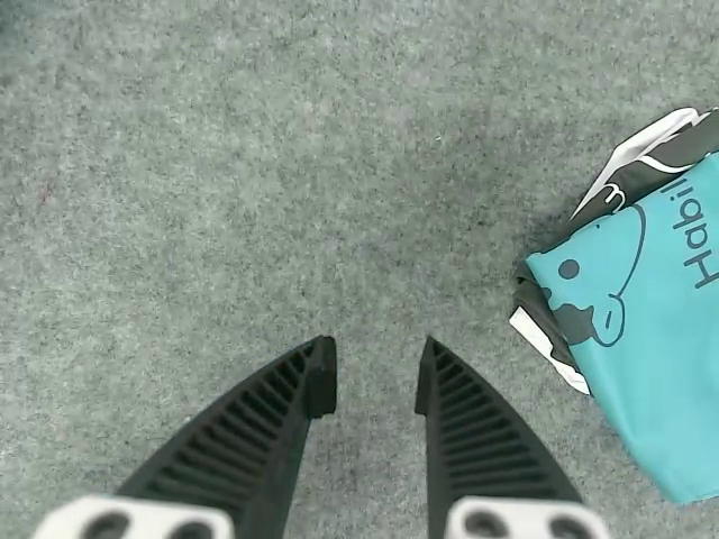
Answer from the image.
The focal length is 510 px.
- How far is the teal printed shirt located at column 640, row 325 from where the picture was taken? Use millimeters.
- 264 mm
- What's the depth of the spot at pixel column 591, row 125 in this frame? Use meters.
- 0.311 m
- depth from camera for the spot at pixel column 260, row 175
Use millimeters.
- 274 mm
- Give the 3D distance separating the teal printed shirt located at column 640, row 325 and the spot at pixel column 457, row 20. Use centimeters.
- 19.7 cm
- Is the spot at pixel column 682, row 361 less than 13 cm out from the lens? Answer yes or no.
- no
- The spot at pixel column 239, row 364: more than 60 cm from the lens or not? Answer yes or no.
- no
